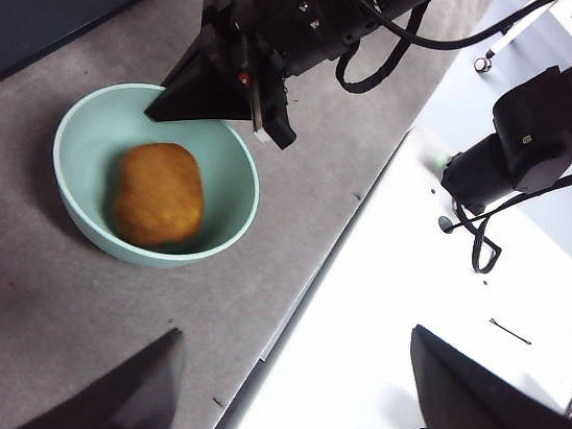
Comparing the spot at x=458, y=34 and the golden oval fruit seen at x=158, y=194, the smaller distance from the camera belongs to the golden oval fruit seen at x=158, y=194.
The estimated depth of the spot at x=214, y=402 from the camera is thirty centimetres.
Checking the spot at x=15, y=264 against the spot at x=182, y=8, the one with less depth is the spot at x=15, y=264.
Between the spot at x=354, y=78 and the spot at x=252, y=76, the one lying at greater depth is the spot at x=354, y=78.
